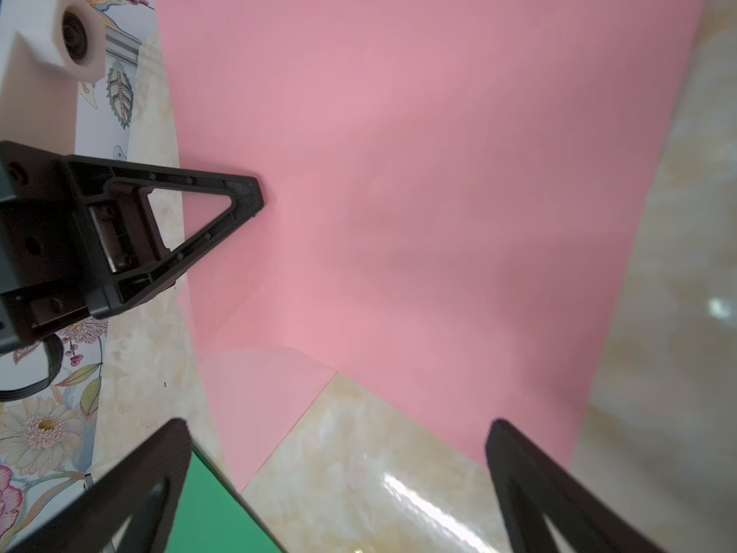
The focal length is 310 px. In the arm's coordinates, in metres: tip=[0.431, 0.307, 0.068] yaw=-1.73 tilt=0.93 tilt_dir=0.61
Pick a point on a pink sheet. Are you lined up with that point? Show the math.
Pink sheet: at (447, 135)
Spot straight below the gripper: (425, 406)
Error right in the picture ≈ 0.019 m
Error up in the picture ≈ 0.107 m
Picture right, in the arm's axes = (cos(yaw), sin(yaw)) = (cos(-1.73), sin(-1.73)) = (-0.159, -0.987)
Picture up, in the arm's axes = (-sin(yaw), cos(yaw)) = (0.987, -0.159)
Move = error right * picture right + error up * picture up = 0.019 * (-0.159, -0.987) + 0.107 * (0.987, -0.159) = (0.103, -0.036) m
New position = tip + move = (0.431, 0.307) + (0.103, -0.036) = (0.534, 0.271) m
Distance to move = sqrt(0.103^2 + (-0.036)^2) = 0.109 m
Lined up (within 0.02 m)? 0.109 >= 0.02, so no
